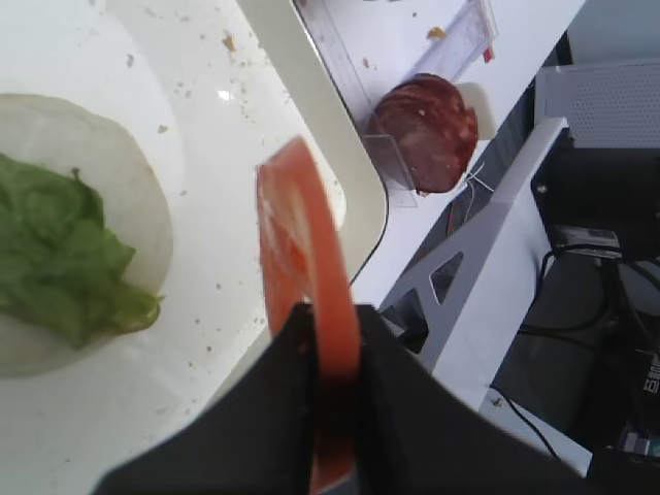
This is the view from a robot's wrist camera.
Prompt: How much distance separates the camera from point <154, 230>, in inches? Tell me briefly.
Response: Somewhere near 7.8 inches.

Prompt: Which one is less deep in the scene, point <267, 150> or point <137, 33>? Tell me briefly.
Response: Point <137, 33> sits closer.

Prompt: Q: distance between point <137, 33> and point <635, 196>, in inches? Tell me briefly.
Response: Straight line: 14.1 inches.

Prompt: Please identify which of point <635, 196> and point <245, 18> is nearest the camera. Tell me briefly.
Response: Looks like point <245, 18>.

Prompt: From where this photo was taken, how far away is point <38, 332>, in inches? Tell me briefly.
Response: The depth is 6.8 inches.

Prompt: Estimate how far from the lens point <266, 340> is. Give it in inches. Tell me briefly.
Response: That's 10.3 inches.

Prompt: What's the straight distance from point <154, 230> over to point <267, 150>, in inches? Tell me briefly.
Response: Somewhere around 3.0 inches.

